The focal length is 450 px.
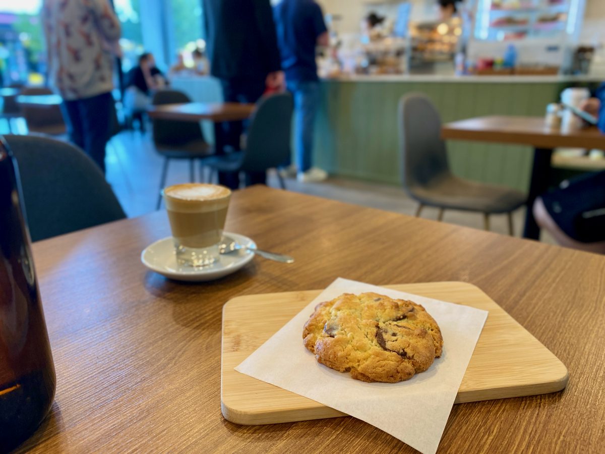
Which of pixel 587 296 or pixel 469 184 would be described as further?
pixel 469 184

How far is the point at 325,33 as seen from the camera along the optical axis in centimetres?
395

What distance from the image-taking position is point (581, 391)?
395 millimetres

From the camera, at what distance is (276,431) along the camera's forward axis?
0.36 meters

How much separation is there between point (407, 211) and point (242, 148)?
1.35 metres

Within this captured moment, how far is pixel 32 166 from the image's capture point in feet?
3.12

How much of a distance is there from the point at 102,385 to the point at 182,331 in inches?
4.2

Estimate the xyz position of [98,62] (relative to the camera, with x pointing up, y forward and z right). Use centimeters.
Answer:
(99, 268, -122)

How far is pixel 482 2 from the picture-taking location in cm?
413

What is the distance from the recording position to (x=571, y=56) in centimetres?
386

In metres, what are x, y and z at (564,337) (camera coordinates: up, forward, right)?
(-0.12, 0.48, 0.28)

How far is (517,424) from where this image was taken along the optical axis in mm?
357

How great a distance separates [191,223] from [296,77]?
3658 millimetres

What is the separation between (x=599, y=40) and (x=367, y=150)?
2.29 meters

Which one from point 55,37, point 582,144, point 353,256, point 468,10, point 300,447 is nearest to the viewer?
point 300,447

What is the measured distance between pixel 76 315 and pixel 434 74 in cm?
476

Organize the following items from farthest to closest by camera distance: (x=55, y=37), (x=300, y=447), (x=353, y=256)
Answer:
1. (x=55, y=37)
2. (x=353, y=256)
3. (x=300, y=447)

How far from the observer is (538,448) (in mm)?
333

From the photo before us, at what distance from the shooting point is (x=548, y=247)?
0.74 metres

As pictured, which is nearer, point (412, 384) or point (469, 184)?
point (412, 384)

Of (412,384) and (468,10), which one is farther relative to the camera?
(468,10)

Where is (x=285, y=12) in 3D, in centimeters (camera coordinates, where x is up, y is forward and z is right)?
(189, 395, -15)

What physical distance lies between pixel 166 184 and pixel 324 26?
2.04m
